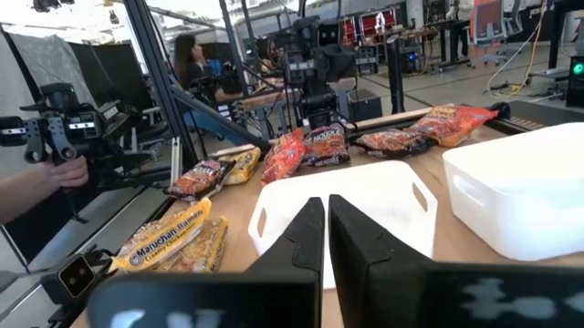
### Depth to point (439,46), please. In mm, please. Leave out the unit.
4957

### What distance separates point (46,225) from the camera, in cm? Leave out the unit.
237.3

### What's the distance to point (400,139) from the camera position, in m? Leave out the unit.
0.593

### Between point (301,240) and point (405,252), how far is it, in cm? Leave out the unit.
2.3

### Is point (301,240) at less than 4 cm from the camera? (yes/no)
No.

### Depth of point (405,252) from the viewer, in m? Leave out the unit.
0.064

